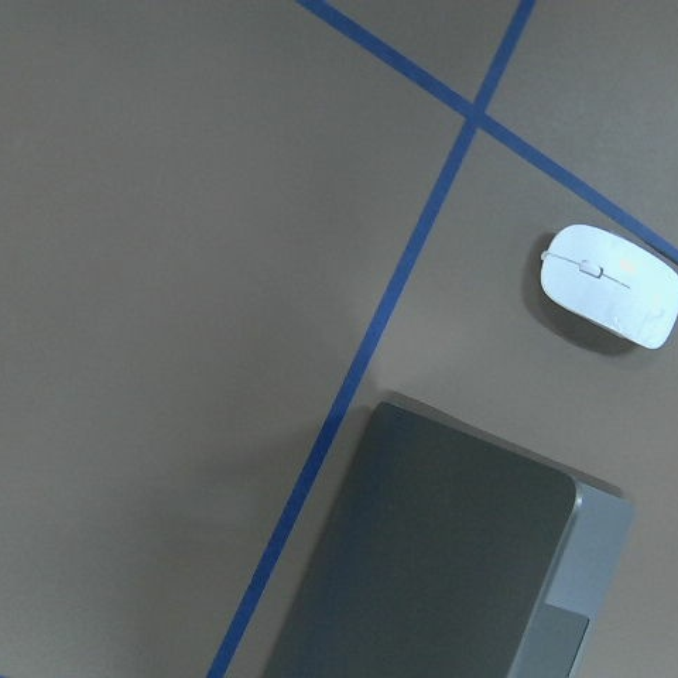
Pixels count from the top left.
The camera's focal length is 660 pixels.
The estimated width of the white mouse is 2.3 in.
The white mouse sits 16.7 in from the camera.
